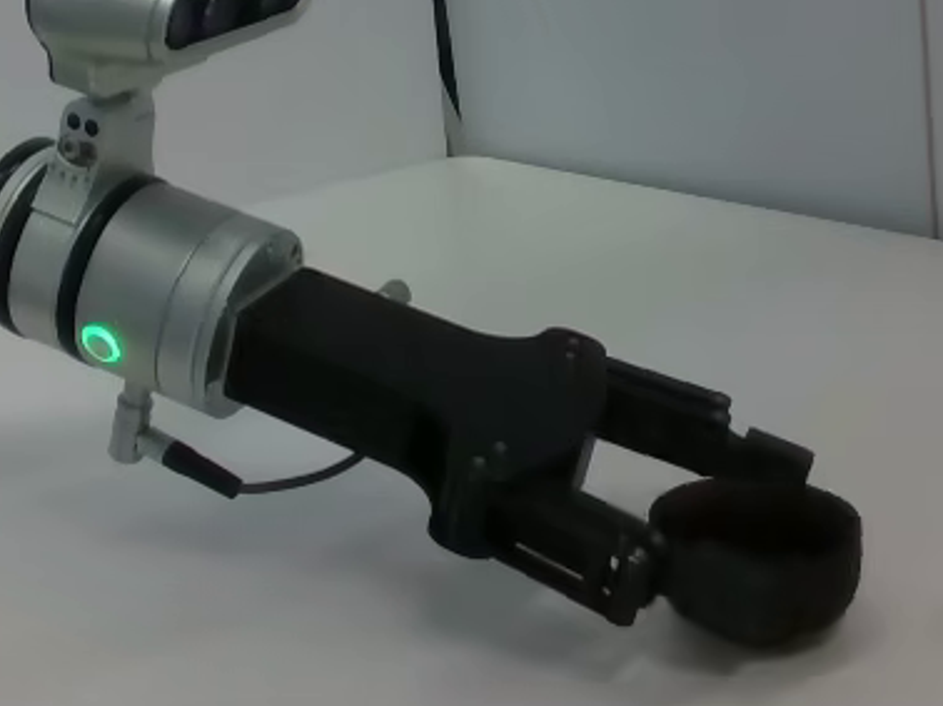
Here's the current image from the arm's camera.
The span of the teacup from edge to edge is 51 mm.
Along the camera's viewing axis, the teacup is 364 mm out.
